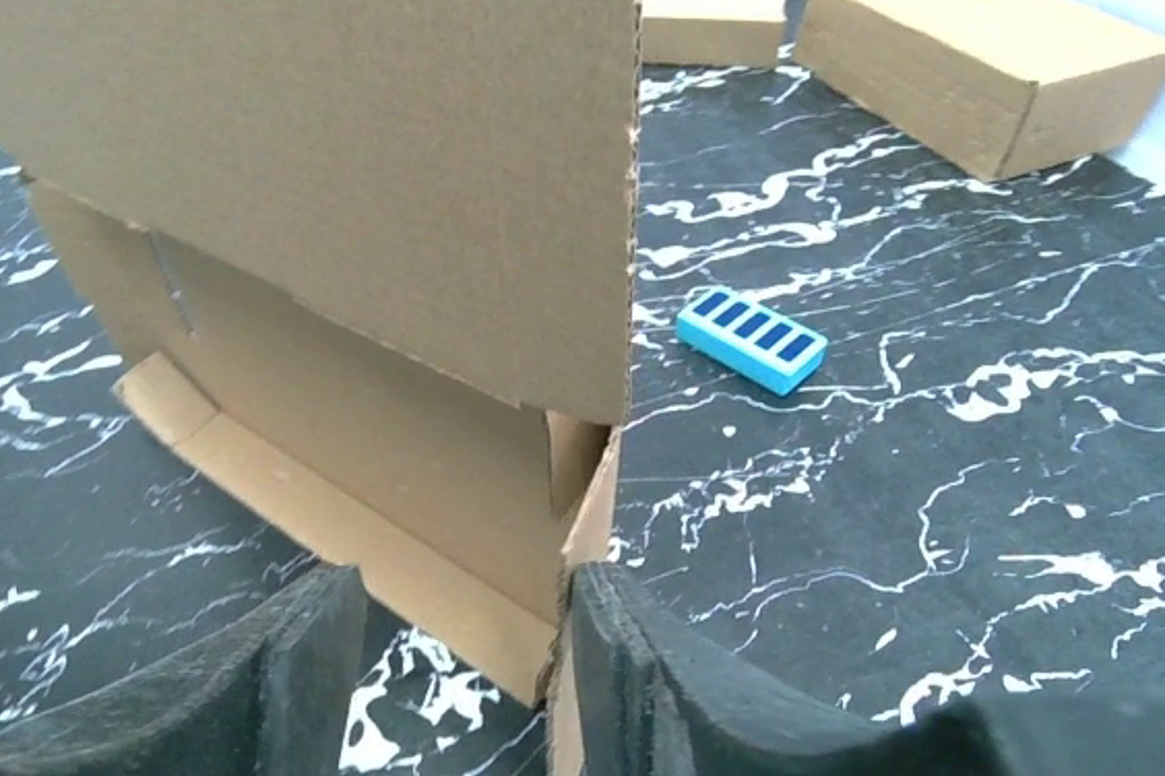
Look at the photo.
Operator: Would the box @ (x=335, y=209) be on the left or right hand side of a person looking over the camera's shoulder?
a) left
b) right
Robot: a
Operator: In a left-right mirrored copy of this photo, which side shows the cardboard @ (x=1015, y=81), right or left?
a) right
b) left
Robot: b
